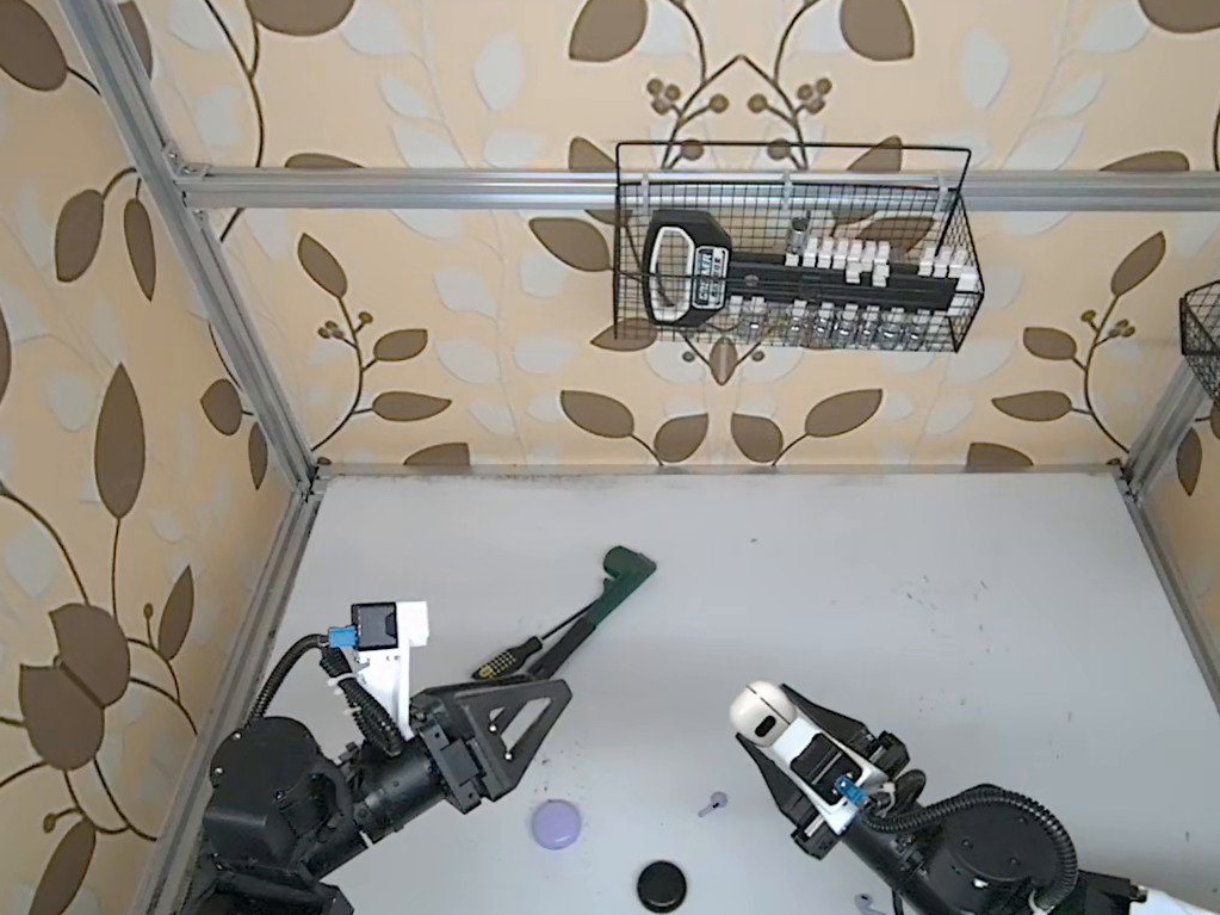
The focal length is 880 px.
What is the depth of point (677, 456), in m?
1.252
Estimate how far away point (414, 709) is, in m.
0.597
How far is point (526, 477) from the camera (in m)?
1.230
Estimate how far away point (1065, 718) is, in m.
0.980
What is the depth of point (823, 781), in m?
0.529
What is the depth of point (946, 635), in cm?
105.8
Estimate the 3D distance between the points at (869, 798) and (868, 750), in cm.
8.4
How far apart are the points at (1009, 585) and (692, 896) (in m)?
0.555
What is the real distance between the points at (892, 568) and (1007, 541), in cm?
16.8
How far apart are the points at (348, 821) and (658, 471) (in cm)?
80.0
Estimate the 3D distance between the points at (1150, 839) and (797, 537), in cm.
51.9
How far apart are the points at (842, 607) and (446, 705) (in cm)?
61.9
